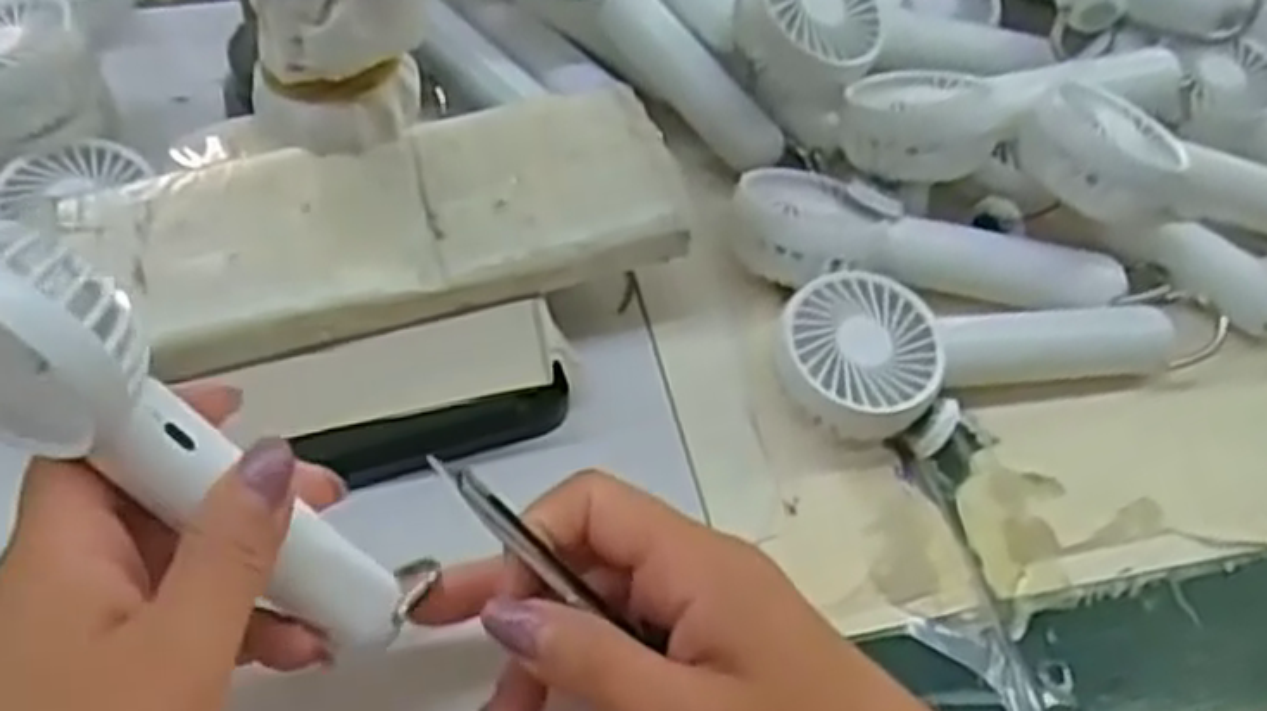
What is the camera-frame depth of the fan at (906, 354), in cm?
43.6
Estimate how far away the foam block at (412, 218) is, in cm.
41.5
